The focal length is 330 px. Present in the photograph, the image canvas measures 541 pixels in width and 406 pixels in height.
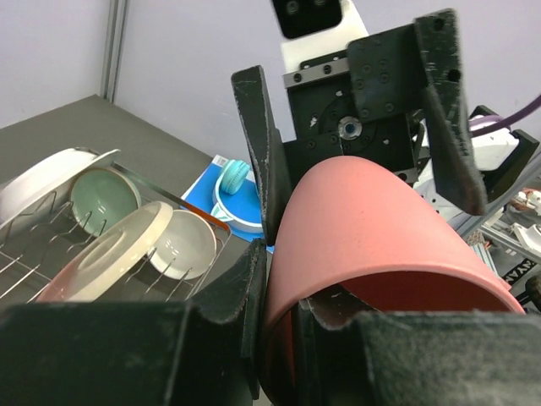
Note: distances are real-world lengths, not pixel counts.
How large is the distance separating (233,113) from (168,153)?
197 millimetres

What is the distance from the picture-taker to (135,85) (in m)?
0.90

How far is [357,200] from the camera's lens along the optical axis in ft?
0.38

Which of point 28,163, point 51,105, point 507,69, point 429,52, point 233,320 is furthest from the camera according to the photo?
point 51,105

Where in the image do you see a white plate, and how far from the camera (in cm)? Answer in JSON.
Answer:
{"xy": [38, 182], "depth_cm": 40.1}

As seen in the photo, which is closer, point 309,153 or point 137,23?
point 309,153

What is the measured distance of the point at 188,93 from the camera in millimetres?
870

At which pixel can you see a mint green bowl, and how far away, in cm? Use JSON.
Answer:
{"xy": [106, 196], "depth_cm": 54.8}

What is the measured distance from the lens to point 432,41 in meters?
0.17

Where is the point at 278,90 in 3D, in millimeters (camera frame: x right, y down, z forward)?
(9, -278, 807)

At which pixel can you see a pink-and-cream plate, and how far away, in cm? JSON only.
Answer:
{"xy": [106, 255], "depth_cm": 39.9}

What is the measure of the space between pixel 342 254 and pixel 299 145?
0.14m

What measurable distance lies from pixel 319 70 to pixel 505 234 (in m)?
1.42

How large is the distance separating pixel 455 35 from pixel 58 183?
42.4 cm

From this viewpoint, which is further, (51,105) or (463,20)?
(51,105)

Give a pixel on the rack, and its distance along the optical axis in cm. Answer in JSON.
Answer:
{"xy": [24, 255], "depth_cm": 50.4}

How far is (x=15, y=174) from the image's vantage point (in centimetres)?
60.3

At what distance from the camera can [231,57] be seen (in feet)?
2.61

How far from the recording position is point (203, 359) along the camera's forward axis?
0.154 feet

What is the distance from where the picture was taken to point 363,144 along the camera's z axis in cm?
21.6

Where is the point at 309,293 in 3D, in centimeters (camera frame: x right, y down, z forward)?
(0.9, 2.3, 8.4)
